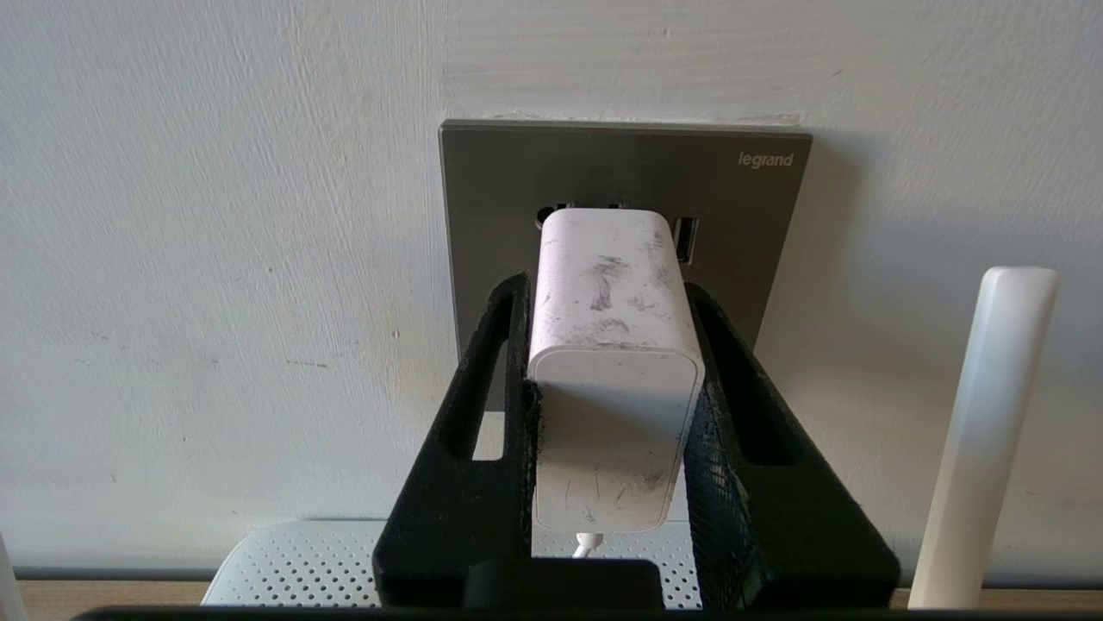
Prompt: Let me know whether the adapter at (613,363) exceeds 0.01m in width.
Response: yes

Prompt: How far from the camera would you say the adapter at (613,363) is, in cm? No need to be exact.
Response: approximately 9cm

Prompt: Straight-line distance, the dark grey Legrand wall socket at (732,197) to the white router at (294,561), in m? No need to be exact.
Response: approximately 0.19m

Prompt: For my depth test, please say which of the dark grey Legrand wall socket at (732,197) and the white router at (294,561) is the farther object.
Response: the white router

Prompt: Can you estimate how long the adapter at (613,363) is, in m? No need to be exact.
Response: approximately 0.07m

